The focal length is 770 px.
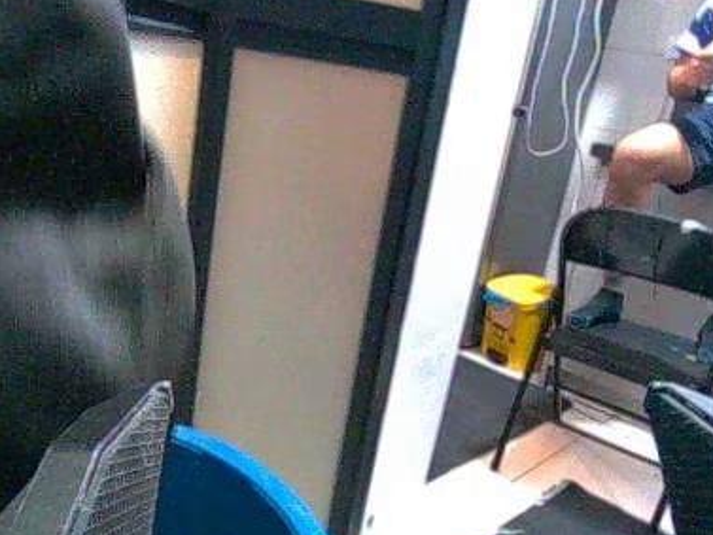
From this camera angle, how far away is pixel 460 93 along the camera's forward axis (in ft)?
3.609

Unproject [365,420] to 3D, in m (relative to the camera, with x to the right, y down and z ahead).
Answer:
(0.014, 0.236, 1.172)

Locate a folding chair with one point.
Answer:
(642, 318)

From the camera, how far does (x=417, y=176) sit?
1.087 metres

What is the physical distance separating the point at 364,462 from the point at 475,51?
63.4cm

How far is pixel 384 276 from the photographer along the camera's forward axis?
1.118 meters

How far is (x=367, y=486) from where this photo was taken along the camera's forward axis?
1214mm

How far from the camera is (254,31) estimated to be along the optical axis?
0.934 metres

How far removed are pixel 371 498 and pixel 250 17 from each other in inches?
30.24

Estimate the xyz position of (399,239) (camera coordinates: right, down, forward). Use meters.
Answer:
(0.062, -0.040, 1.107)

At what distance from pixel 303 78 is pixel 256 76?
6.3 centimetres

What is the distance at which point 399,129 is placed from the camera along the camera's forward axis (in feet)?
3.492

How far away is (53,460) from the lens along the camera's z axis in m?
0.087

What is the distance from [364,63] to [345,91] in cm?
4.4

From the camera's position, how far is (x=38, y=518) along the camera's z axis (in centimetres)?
7.7
